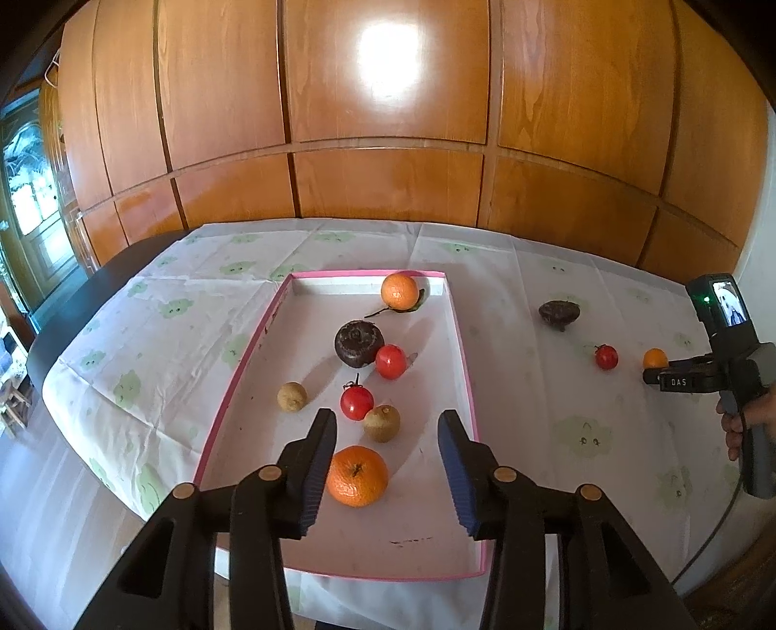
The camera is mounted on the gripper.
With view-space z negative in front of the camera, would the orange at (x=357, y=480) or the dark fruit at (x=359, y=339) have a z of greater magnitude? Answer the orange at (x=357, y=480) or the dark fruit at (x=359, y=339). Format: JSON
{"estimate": "the dark fruit"}
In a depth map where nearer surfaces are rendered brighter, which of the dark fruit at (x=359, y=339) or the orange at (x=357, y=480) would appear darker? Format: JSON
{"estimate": "the dark fruit"}
